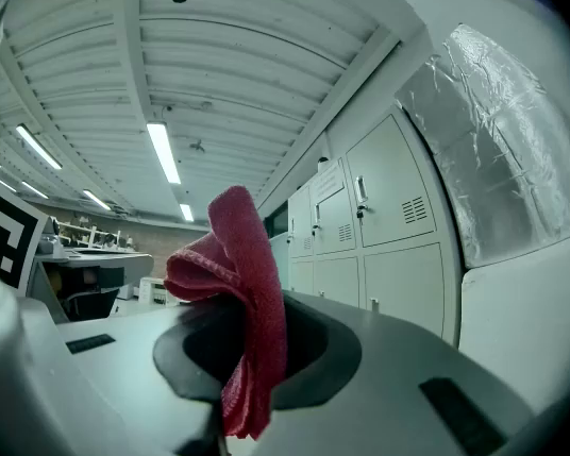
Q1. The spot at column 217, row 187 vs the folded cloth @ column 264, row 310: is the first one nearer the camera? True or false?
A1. false

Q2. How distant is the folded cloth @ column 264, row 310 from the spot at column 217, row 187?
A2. 3455 mm

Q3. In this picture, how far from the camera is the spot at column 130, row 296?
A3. 3170 mm

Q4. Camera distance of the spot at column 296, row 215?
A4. 1077 mm

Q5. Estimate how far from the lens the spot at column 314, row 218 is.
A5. 879 mm

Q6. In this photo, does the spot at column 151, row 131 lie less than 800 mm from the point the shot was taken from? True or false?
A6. false

